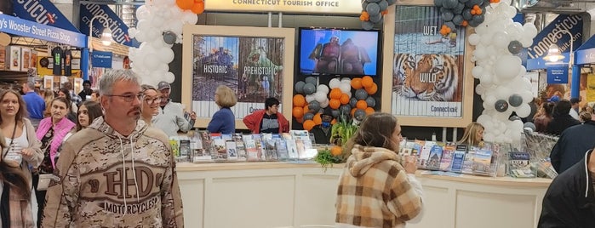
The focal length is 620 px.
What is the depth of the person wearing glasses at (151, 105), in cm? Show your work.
Edges: (150, 85), (150, 125)
Physical size ≈ 29.8 cm
Size in pixels = 125 − 85 = 40 px
Depth = focal length × physical size ÷ size in pixels = 620 × 29.8 ÷ 40 = 461.9 cm
